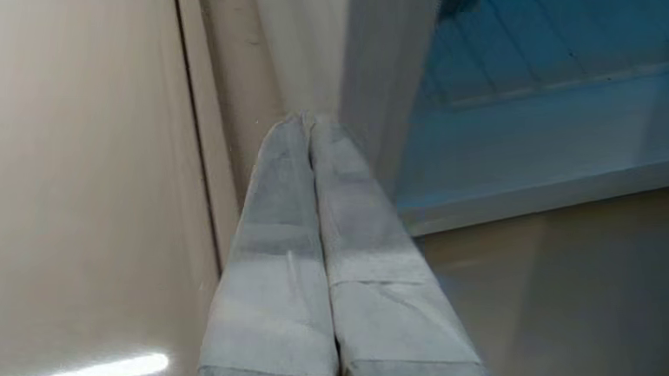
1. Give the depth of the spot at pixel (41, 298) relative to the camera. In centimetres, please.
approx. 33.1 cm
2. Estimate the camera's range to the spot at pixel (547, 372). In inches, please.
approx. 13.1 in
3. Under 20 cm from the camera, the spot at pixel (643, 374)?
no
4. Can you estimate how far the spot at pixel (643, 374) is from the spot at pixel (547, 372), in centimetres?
approx. 5.1 cm
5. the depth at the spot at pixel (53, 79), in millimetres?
approx. 428 mm
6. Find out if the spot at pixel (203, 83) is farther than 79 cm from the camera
no
